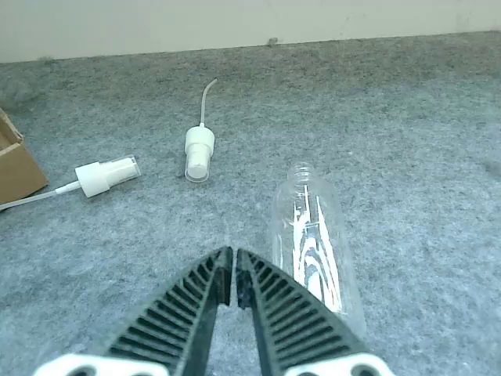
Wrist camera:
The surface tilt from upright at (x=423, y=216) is 90 deg.
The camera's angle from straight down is 43 deg.
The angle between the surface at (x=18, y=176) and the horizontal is 88 deg.
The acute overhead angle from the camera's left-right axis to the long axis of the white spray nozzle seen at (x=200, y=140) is 83 deg.
